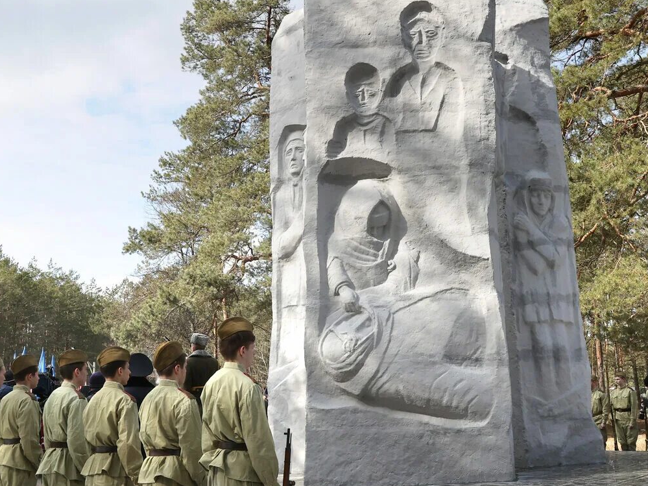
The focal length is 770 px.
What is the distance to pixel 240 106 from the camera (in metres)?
22.0

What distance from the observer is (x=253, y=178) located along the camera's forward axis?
19791 mm

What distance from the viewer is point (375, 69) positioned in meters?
7.68

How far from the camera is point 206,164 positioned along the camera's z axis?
21872 millimetres

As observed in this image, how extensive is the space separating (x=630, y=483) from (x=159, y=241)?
58.1 ft

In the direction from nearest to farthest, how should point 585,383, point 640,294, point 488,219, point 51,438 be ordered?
1. point 51,438
2. point 488,219
3. point 585,383
4. point 640,294

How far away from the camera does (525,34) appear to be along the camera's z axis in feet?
30.5

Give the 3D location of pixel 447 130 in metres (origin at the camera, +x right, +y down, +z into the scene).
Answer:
(1.23, -1.12, 7.52)

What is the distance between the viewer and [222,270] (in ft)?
64.9

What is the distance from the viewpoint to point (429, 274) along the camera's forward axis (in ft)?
24.0

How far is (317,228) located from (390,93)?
1.53 metres

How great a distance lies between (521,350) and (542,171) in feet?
6.93

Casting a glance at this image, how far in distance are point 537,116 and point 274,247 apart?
350 centimetres

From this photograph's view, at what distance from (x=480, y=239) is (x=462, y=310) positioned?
2.35ft

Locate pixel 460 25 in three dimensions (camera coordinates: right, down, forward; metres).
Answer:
(1.37, -2.18, 7.64)

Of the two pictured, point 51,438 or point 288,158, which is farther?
point 288,158

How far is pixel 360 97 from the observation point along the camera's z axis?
7.71 m

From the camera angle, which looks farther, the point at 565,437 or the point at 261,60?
the point at 261,60

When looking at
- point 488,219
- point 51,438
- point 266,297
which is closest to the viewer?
point 51,438

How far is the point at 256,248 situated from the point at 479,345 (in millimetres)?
13016

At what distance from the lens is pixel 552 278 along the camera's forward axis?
8.61 m

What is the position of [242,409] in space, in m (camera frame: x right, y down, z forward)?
(-0.41, 0.84, 3.92)

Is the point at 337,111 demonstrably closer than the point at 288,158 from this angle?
Yes
